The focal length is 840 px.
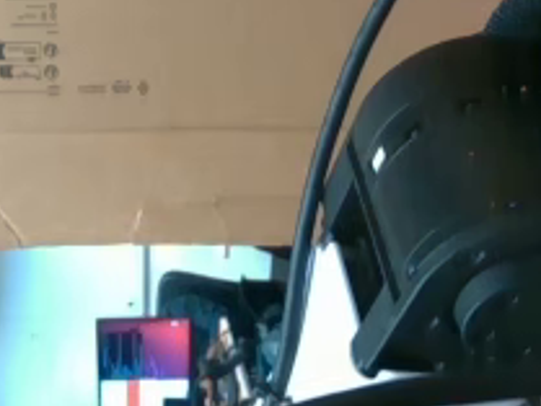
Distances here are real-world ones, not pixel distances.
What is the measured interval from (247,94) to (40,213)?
284 millimetres

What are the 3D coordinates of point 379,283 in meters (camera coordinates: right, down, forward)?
(0.030, 0.023, 0.252)

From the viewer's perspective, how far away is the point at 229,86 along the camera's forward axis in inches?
38.66

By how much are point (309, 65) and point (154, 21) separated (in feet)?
0.598

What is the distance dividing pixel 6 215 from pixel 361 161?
2.660ft

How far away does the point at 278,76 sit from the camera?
3.238 ft

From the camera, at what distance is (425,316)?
0.220 meters

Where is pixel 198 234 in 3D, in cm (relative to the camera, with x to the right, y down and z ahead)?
(-9.2, 3.9, 104.3)

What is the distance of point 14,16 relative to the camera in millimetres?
905

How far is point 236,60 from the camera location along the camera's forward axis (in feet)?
3.190

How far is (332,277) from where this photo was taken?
0.266 metres

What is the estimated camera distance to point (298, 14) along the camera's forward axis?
3.176 feet

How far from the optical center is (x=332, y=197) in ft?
0.907

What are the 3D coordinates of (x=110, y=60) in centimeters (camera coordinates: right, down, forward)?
(-18.2, -16.1, 94.5)

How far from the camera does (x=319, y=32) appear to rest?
97.9 centimetres
